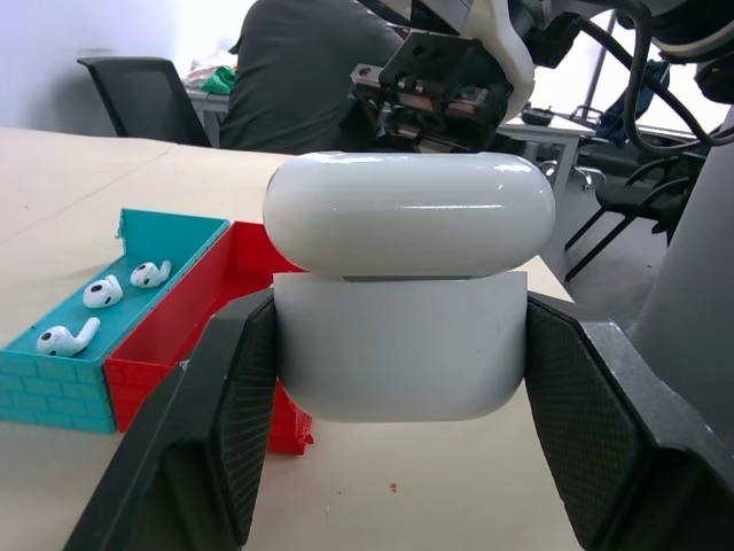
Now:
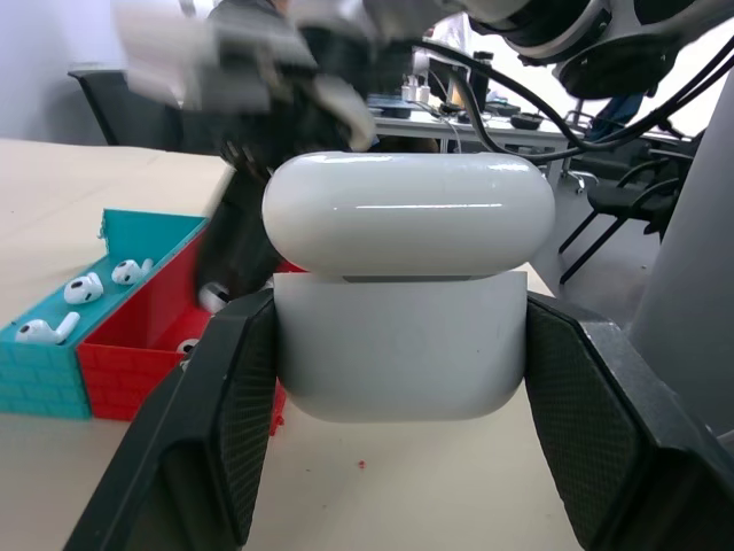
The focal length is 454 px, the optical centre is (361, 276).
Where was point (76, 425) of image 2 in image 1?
[100, 437]
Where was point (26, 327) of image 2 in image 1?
[48, 334]
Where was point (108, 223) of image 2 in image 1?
[126, 223]
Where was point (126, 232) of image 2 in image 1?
[145, 233]
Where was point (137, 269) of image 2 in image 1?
[156, 272]
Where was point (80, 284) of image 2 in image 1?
[100, 287]
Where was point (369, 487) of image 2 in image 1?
[400, 507]
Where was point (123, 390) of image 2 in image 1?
hidden
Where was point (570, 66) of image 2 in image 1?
moved
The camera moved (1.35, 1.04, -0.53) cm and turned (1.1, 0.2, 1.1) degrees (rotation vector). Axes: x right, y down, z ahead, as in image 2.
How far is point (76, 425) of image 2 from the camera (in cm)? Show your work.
Match in image 1: (100, 437)
Lens distortion: small
Without the rotation = (100, 437) rotated by (-1.1, -0.2, -1.1) degrees = (99, 452)
Shift in y = 452 − 425 = 27 px
Pixels from centre = 452 − 276 = 176 px
Depth = (focal length × move down − pixels from centre × move ahead) ÷ shift = (454 × 1.04 − 176 × (-0.53)) ÷ 27 = (472.16 − (-93.28)) ÷ 27 = 565.44 ÷ 27 = 20.9 cm
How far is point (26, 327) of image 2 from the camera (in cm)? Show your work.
Match in image 1: (48, 334)
Lens distortion: small
Without the rotation = (48, 334) rotated by (-1.1, -0.2, -1.1) degrees = (46, 349)
Shift in y = 349 − 327 = 22 px
Pixels from centre = 349 − 276 = 73 px
Depth = (focal length × move down − pixels from centre × move ahead) ÷ shift = (454 × 1.04 − 73 × (-0.53)) ÷ 22 = (472.16 − (-38.69)) ÷ 22 = 510.85 ÷ 22 = 23.2 cm
